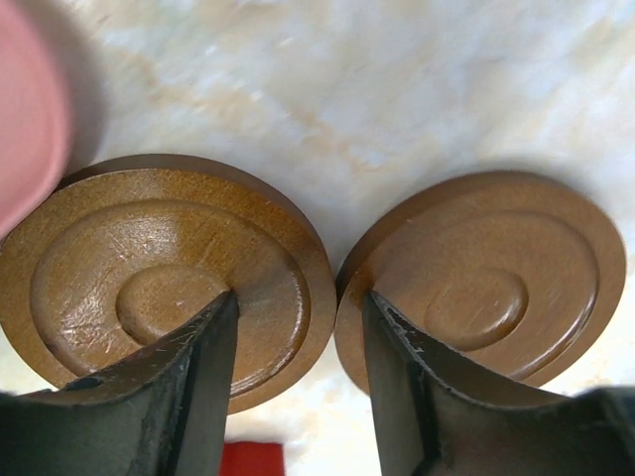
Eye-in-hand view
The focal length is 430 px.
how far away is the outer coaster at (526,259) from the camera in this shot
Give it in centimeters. 15.5cm
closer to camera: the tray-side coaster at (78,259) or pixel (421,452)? pixel (421,452)
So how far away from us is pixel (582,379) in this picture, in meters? 0.214m
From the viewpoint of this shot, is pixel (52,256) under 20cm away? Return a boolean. true
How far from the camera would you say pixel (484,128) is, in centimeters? 13.4cm
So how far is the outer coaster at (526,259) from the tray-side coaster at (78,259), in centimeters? 15.2cm
